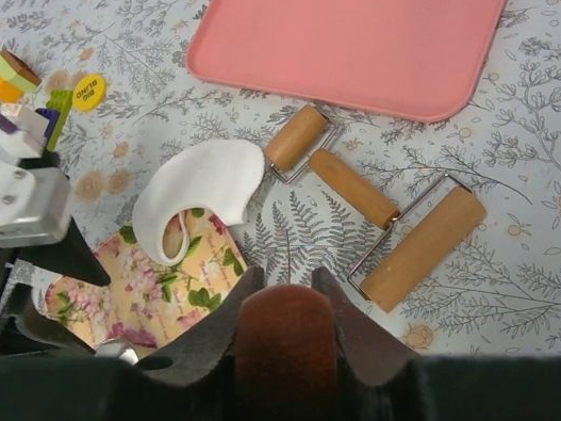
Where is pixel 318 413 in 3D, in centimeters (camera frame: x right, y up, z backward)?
(0.8, -4.0, -9.0)

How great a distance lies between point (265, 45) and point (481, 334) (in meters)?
0.345

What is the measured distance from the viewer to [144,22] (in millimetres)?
579

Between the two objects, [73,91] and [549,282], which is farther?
[73,91]

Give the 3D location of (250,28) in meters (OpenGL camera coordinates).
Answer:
(-0.032, 0.196, -0.499)

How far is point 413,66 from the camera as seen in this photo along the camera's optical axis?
0.408 meters

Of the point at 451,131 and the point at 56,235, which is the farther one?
the point at 451,131

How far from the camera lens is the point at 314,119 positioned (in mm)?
408

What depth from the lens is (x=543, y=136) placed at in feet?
1.142

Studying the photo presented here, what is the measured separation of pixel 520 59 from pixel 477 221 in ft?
0.487

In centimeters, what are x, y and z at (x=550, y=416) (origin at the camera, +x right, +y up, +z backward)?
(2.2, -1.7, -3.6)

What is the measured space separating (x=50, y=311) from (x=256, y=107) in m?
0.297

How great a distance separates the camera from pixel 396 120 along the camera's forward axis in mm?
401

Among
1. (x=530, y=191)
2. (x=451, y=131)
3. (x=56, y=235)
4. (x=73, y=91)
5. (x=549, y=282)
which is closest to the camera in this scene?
(x=56, y=235)

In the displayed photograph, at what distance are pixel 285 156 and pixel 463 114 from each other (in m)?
0.153

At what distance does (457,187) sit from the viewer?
34.0cm

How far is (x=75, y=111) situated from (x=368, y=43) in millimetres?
371

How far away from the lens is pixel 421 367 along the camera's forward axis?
0.131ft

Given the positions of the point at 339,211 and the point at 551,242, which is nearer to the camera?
the point at 551,242

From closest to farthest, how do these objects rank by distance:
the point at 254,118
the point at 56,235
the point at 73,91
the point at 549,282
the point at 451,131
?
the point at 56,235 < the point at 549,282 < the point at 451,131 < the point at 254,118 < the point at 73,91

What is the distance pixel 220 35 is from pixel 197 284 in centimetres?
27.6

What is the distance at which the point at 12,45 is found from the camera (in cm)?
68.5

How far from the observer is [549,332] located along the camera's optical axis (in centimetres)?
30.7
